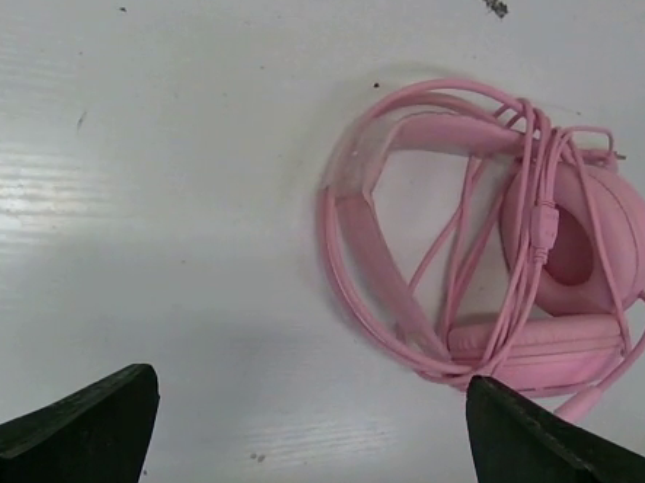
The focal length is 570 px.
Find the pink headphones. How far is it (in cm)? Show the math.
Position in the image: (580, 236)
Edge pixels: (443, 382), (541, 111)
Apparent size = √((541 − 443)² + (382 − 111)²) = 288 px
True size ≈ 17.6 cm
Distance = focal length × true size / apparent size = 570 × 17.6 / 288 = 34.8 cm
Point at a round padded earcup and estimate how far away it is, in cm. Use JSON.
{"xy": [572, 282], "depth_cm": 36.3}
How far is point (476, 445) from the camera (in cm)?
13.7
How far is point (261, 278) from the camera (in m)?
0.34
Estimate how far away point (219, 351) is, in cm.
33.0
